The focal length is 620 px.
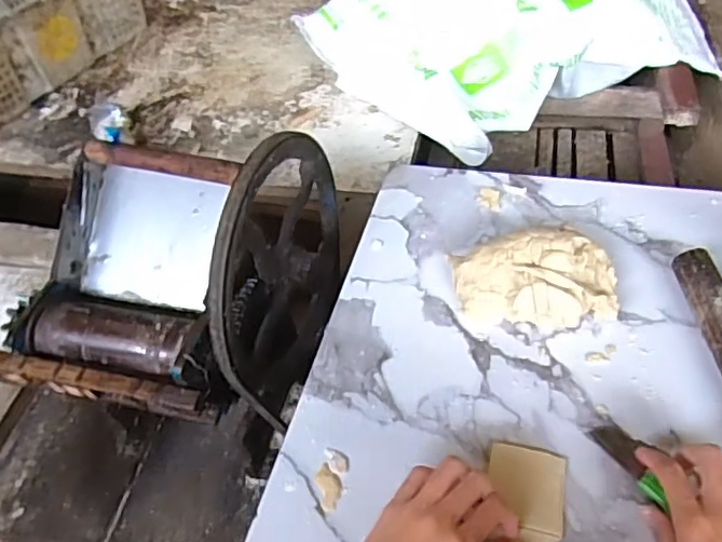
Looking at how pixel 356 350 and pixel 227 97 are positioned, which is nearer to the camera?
pixel 356 350

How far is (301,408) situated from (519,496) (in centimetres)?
19.3

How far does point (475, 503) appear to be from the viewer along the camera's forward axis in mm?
419

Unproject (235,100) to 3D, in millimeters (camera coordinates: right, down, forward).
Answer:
(-232, -322, 1212)

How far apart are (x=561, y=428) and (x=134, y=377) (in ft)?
1.236

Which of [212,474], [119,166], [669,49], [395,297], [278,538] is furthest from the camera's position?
[669,49]

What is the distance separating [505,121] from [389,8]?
28.2cm

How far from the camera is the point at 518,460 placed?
1.538 feet

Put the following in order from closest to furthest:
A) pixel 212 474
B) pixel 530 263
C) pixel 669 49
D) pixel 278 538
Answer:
pixel 278 538 < pixel 530 263 < pixel 212 474 < pixel 669 49

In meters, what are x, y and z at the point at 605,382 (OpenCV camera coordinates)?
(0.205, 0.093, 0.502)

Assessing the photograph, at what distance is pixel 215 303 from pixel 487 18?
73.3 centimetres

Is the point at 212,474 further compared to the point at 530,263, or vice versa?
the point at 212,474

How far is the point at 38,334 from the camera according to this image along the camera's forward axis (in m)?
0.618

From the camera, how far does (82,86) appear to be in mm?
1287

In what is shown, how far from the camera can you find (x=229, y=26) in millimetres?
1395

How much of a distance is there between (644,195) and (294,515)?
46.8cm

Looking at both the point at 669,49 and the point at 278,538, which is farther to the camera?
the point at 669,49

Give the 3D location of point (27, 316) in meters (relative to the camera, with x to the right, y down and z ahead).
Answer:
(-0.305, 0.042, 0.623)

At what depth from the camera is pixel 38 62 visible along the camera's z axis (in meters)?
1.238

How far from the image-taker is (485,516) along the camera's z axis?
0.410 m

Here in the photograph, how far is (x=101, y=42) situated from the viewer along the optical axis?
1.336m

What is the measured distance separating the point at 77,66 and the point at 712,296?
125.5 centimetres

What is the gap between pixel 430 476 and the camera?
0.433m
